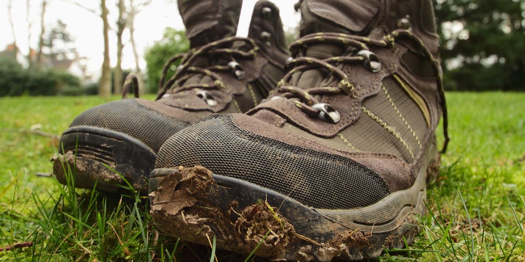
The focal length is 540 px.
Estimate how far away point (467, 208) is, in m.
0.401
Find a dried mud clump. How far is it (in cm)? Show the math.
Position in the image: (210, 220)
Edge pixels: (152, 193), (291, 242)
Size in the image = √((291 - 152)² + (242 - 193)²) = 147 px
Actual size ≈ 7.3 cm
Depth = focal length × actual size / size in the image = 540 × 7.3 / 147 = 26.8 cm
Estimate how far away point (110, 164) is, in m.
0.356
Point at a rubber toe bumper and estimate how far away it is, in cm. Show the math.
Position in the image: (100, 156)
Edge pixels: (52, 159), (154, 165)
Size in the image = √((154 - 52)² + (165 - 159)²) = 102 px
Actual size ≈ 6.8 cm
Depth = focal length × actual size / size in the image = 540 × 6.8 / 102 = 36.0 cm
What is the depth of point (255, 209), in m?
0.269
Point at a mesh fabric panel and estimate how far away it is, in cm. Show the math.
Position in the image: (273, 165)
Edge pixels: (169, 138), (388, 193)
Size in the image = √((388 - 169)² + (193 - 138)²) = 226 px
Actual size ≈ 12.1 cm
Depth = focal length × actual size / size in the image = 540 × 12.1 / 226 = 28.9 cm
